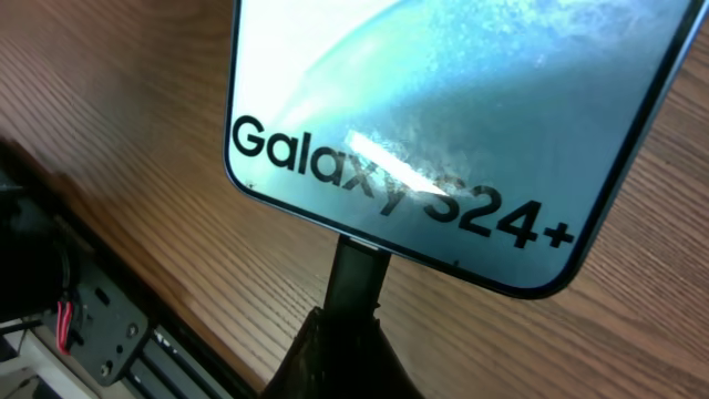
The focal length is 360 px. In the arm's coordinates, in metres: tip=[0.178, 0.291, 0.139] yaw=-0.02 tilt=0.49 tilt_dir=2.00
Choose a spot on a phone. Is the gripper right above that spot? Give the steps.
Phone: pixel (439, 121)
Where the gripper would land: (403, 254)
Offset right in the picture ≈ 0.022 m
Offset up in the picture ≈ 0.047 m
Picture right, in the arm's axes = (cos(yaw), sin(yaw)) = (cos(-0.02), sin(-0.02)) = (1.000, -0.020)
Picture up, in the arm's axes = (-sin(yaw), cos(yaw)) = (0.020, 1.000)
Move = offset right × picture right + offset up × picture up = 0.022 × (1.000, -0.020) + 0.047 × (0.020, 1.000) = (0.023, 0.047) m
New position = tip + move = (0.178, 0.291) + (0.023, 0.047) = (0.201, 0.338) m
Length of the move = √(0.023² + 0.047²) = 0.052 m
Lined up (within 0.02 m)? 0.052 ≥ 0.02, so no
